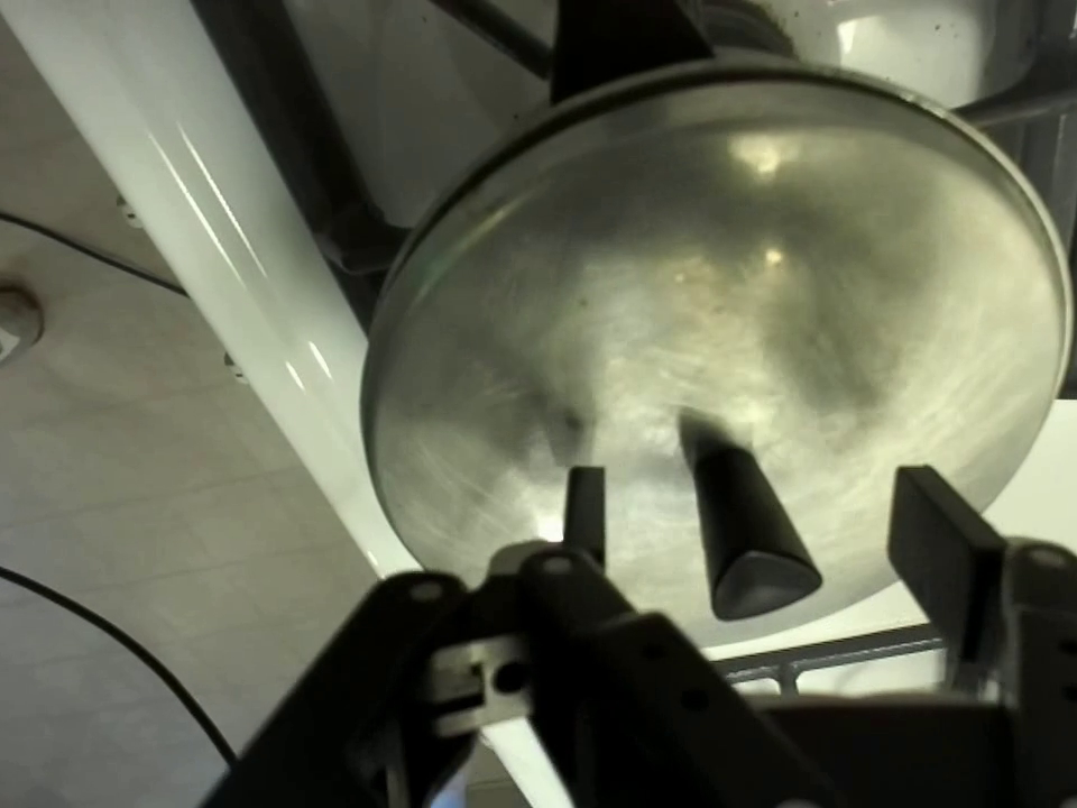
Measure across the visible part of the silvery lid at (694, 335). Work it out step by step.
True span ~ 13.7 cm
Edges: (401, 252), (1038, 434)
Apparent span = sqrt((1038 - 401)**2 + (434 - 252)**2) = 662 px
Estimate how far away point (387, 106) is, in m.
0.241
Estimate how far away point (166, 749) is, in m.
2.262
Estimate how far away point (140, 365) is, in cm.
142.6
